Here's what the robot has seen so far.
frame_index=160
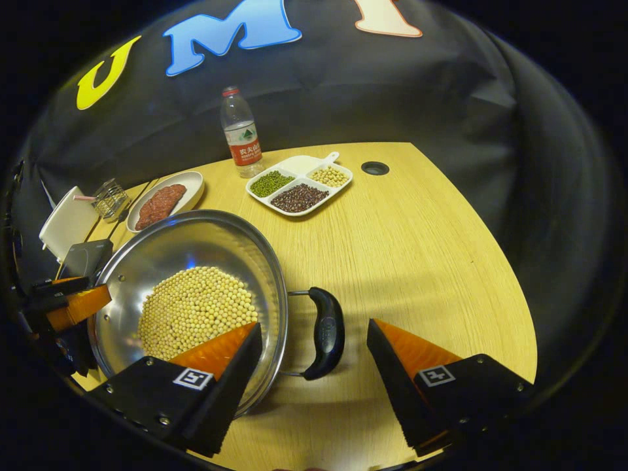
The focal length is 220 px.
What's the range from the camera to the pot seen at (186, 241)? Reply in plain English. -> Close to 24.4 cm.
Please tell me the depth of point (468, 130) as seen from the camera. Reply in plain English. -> About 36.8 cm.
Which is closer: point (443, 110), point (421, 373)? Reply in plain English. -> Point (421, 373) is closer to the camera.
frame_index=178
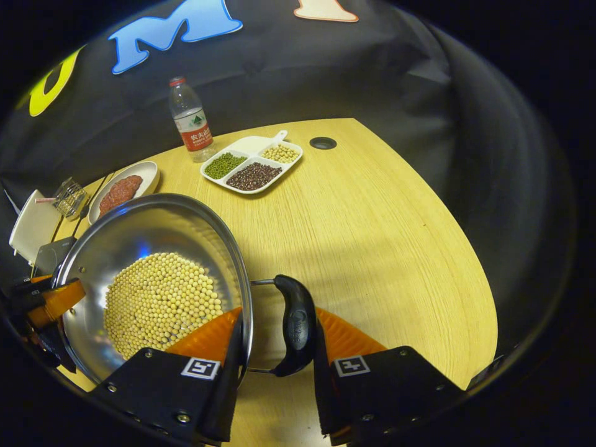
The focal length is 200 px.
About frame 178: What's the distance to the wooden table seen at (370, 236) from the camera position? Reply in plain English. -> 23.0 cm, roughly.
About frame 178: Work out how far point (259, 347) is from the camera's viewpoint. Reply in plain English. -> 15.3 cm or so.
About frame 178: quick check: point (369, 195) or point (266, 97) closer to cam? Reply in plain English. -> The closer one is point (369, 195).
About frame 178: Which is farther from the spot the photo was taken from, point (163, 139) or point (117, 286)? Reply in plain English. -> Point (163, 139) is farther.
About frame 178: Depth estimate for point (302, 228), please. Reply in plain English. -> About 24.4 cm from the camera.
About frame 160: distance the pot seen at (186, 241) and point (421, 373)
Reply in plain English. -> Roughly 28.9 cm.
